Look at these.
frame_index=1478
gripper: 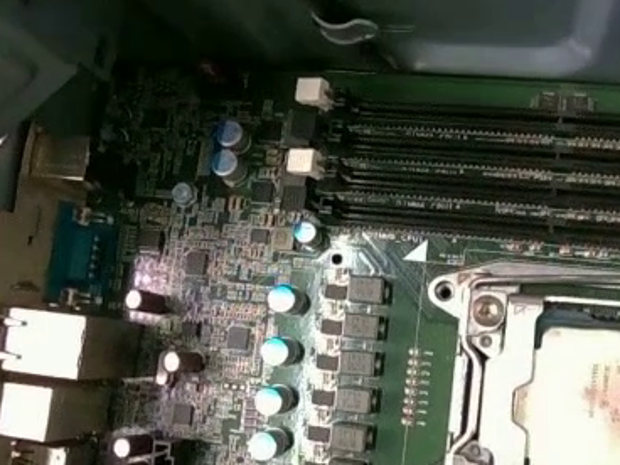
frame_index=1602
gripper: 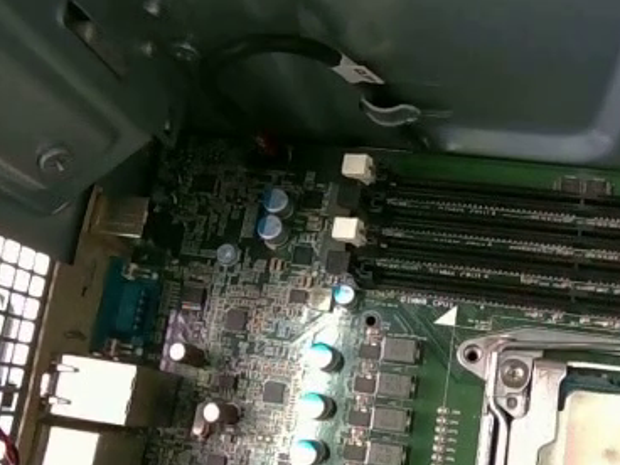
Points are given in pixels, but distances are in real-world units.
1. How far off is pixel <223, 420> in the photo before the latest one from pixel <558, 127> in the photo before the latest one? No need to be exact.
13 centimeters
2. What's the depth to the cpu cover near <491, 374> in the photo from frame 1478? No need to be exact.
17 centimeters
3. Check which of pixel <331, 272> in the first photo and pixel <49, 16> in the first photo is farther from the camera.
Pixel <331, 272> in the first photo
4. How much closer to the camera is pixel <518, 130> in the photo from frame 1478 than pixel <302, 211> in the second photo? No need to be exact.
4 centimeters
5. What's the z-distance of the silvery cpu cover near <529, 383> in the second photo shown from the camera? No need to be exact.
18 centimeters
